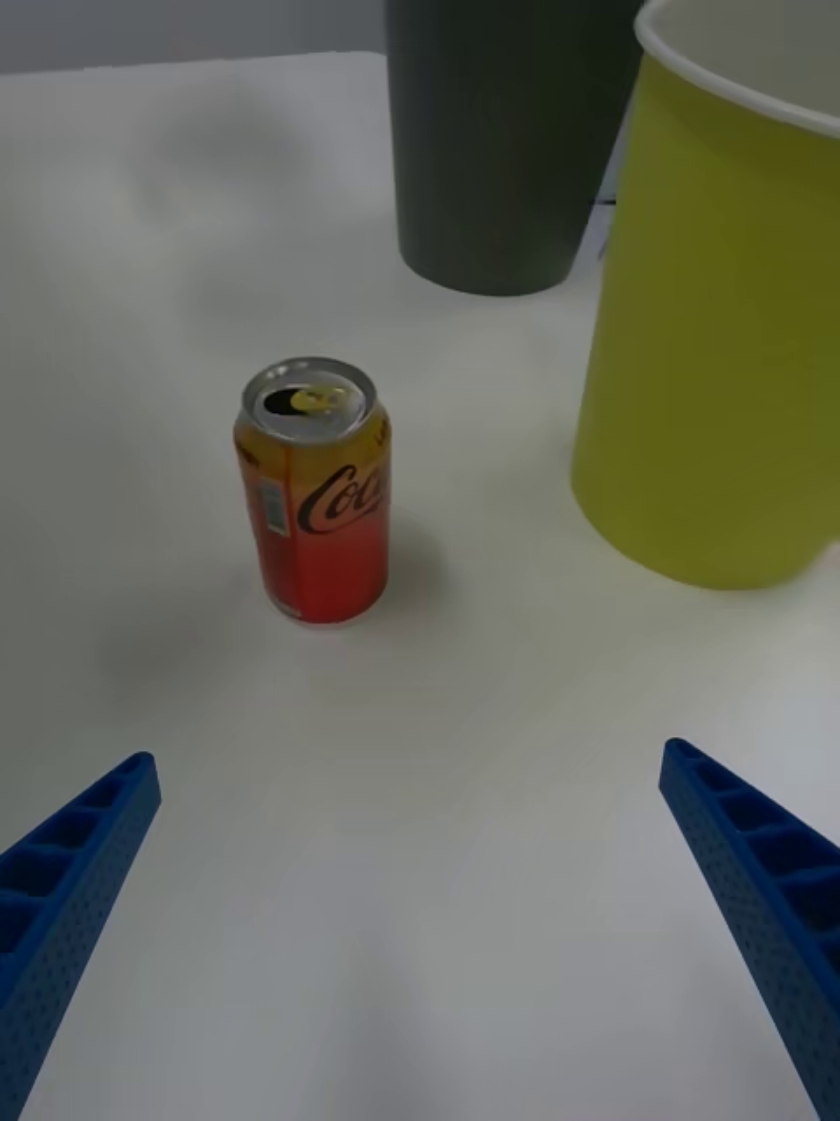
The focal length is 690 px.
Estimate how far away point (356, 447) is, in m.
0.27
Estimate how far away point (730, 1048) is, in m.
0.25
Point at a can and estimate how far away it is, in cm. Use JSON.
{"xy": [315, 493], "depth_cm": 27.6}
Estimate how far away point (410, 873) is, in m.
0.28
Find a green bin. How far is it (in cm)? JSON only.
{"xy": [730, 333], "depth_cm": 27.4}
